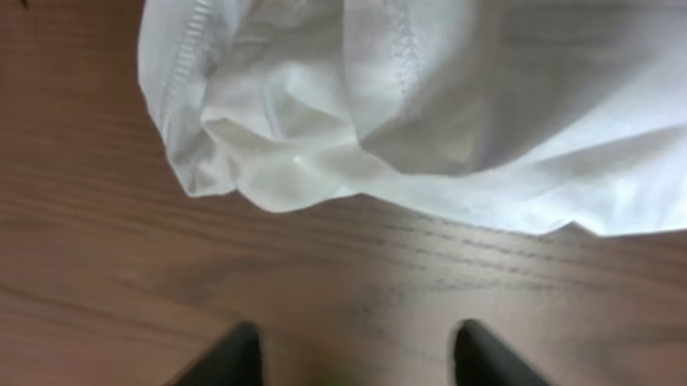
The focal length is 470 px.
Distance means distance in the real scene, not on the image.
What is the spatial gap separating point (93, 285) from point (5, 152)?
3.37 inches

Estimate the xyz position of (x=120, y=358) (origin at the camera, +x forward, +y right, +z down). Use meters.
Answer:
(0.304, -0.143, 0.106)

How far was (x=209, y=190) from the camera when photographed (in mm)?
166

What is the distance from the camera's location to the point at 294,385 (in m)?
0.278

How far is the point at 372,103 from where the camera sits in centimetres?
11.7

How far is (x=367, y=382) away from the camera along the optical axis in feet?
0.848

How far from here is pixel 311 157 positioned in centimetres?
14.8

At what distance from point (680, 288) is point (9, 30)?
0.915ft

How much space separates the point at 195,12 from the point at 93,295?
0.617ft

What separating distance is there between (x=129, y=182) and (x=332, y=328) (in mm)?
120

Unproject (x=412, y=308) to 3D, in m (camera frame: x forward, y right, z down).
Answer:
(0.216, 0.032, 0.053)

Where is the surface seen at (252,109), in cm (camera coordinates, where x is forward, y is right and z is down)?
(13.4, -2.6, -2.4)

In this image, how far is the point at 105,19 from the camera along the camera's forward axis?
16.7 centimetres

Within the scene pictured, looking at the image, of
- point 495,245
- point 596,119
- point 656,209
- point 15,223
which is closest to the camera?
point 596,119

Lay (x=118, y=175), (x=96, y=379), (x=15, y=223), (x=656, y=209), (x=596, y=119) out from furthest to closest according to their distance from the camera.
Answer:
(x=96, y=379) → (x=15, y=223) → (x=118, y=175) → (x=656, y=209) → (x=596, y=119)

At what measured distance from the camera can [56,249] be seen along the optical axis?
0.828 feet

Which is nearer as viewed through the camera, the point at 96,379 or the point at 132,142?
the point at 132,142

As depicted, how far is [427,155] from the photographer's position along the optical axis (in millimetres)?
115

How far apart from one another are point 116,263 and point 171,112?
118 mm

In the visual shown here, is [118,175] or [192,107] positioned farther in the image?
[118,175]

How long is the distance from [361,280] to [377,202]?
0.046 m

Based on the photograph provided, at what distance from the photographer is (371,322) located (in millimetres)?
229

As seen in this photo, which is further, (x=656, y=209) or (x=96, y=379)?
(x=96, y=379)
